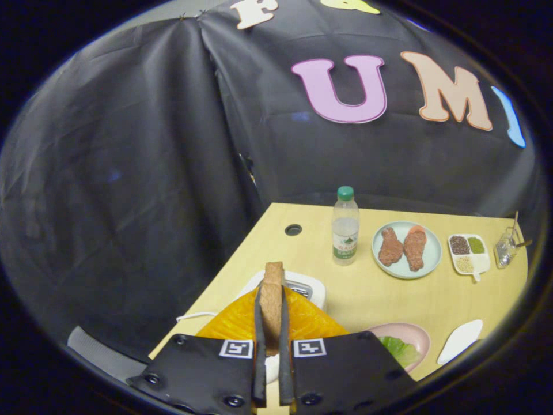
The distance from the camera to the surface at 221,174 is 72.4 centimetres.
The camera sees the surface at 178,151 at a depth of 57.8 centimetres.
Looking through the camera, the surface at 376,244 is about 45.1 centimetres away.
Seen from the camera, the surface at 167,263 lies at a depth of 57.2 centimetres.
In camera coordinates, the surface at 359,249 has a depth of 46.9 centimetres.
The surface at 174,267 and the surface at 221,174 are 45.4 centimetres apart.
The estimated depth of the surface at 262,263 from the camera is 50.2 centimetres.
